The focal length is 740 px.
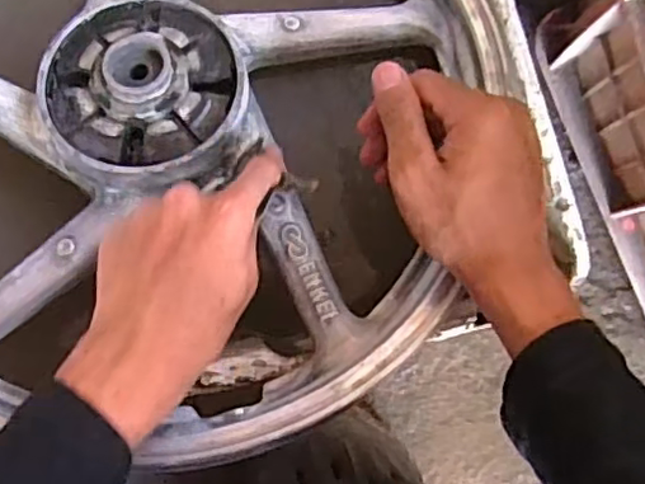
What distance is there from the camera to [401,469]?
1.713 feet

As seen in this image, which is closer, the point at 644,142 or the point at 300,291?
the point at 300,291

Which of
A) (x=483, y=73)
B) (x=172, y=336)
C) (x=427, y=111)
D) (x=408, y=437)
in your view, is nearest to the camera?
(x=172, y=336)

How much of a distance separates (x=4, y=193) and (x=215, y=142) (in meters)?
0.233

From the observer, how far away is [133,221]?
1.222 ft

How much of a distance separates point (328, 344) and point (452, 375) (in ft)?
0.612

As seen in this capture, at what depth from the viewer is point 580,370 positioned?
13.97 inches

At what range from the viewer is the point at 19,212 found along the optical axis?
1.863 ft

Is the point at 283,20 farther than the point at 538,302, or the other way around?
the point at 283,20

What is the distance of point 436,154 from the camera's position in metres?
0.392

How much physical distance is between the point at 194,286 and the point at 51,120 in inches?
5.94

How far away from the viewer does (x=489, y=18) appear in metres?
0.482

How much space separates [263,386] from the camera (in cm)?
41.4

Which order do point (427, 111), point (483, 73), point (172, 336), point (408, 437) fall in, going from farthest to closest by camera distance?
point (408, 437), point (483, 73), point (427, 111), point (172, 336)

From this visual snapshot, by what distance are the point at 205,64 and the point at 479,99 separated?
6.42 inches

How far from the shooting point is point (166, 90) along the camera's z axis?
1.386 ft

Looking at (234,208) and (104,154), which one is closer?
(234,208)

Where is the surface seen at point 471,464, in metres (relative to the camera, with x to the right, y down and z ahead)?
(0.106, 0.162, 0.567)

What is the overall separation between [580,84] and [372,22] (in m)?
0.169

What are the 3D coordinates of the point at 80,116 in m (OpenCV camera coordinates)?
(-0.145, -0.075, 0.425)

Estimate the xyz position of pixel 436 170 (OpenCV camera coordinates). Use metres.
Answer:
(0.055, -0.036, 0.383)

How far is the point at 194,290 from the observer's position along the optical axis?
0.356 metres

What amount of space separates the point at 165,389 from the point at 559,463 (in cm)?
18.6
